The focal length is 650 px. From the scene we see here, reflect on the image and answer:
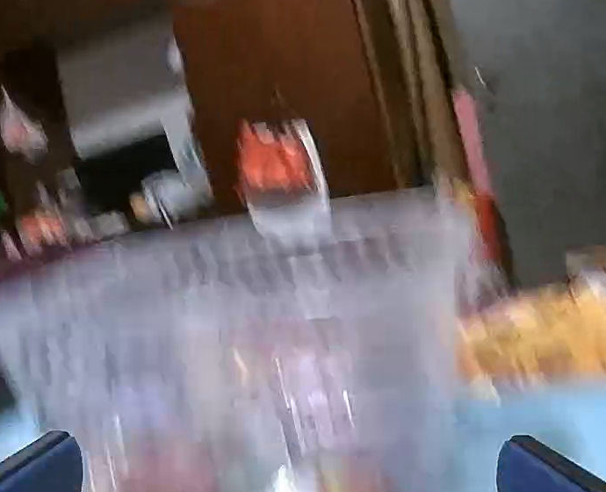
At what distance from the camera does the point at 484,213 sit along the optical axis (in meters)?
2.63

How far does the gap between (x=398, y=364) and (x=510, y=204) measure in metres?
2.53

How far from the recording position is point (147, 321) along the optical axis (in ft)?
0.98

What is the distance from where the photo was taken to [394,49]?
2659mm

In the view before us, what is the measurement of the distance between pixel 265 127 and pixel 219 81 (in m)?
0.29

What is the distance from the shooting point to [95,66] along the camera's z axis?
343.3 cm

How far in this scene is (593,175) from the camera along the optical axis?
2.52 metres

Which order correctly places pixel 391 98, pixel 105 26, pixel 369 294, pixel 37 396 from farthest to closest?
pixel 105 26 > pixel 391 98 > pixel 37 396 > pixel 369 294

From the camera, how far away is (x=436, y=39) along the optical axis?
272.2cm

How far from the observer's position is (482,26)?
255.0cm

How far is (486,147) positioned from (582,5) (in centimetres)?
74.0

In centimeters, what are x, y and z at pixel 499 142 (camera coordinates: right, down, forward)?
(81.8, -43.6, 263.5)

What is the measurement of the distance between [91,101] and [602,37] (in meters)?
2.65

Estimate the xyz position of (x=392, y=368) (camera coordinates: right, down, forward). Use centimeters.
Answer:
(4.0, 5.4, 28.5)

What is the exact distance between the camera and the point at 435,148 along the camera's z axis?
2716 mm

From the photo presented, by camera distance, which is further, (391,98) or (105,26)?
(105,26)

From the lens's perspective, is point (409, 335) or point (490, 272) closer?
point (409, 335)

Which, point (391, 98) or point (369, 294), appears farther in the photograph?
point (391, 98)

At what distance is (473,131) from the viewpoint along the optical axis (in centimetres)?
269.1

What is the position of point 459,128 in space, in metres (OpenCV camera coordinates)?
(0.675, -0.510, 2.748)

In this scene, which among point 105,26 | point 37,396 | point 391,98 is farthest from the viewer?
point 105,26

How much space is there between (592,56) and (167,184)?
1.95 m
